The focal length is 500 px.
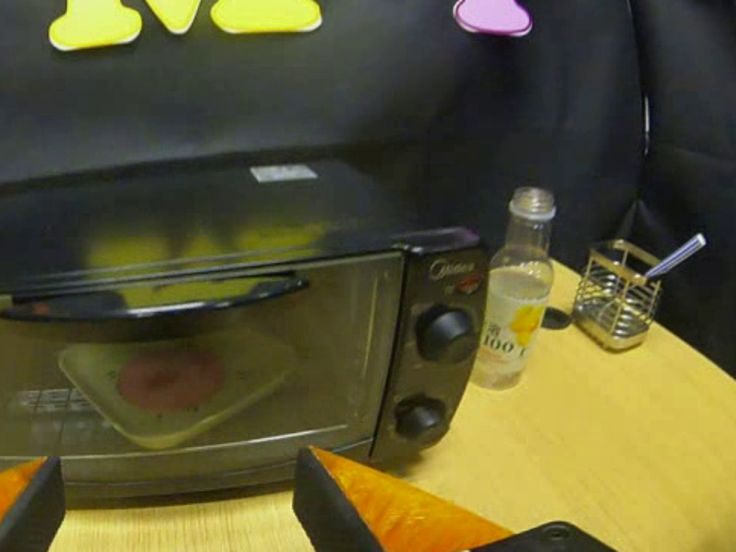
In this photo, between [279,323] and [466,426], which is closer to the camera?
[279,323]

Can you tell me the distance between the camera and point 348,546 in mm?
104

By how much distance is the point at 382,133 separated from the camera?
0.604 m

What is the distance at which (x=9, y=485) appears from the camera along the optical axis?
0.320 ft

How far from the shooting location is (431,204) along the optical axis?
0.685 meters

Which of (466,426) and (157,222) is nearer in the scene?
(157,222)

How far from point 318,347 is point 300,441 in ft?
0.256

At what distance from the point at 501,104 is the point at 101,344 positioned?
66.3cm

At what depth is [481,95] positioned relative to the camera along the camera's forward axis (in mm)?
651

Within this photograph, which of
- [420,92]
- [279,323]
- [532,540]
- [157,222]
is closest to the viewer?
[532,540]

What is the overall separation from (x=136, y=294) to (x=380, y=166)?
1.580 feet

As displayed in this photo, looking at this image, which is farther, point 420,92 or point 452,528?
point 420,92

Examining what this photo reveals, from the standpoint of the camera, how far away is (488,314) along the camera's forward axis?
39.4cm

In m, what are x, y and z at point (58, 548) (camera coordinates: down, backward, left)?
(0.198, -0.212, 0.168)

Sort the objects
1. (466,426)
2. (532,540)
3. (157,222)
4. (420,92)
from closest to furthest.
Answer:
(532,540)
(157,222)
(466,426)
(420,92)

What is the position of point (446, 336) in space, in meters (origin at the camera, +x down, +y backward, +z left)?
(0.036, -0.256, -0.043)

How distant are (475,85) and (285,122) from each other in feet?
0.969

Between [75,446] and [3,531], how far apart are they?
168mm

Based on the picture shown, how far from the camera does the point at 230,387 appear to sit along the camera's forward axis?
0.238 meters

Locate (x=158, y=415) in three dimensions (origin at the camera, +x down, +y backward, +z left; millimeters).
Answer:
(87, -231, 106)

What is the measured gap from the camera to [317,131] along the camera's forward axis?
0.563m

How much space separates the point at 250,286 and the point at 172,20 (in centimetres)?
43.5

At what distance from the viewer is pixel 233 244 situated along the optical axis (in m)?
0.225
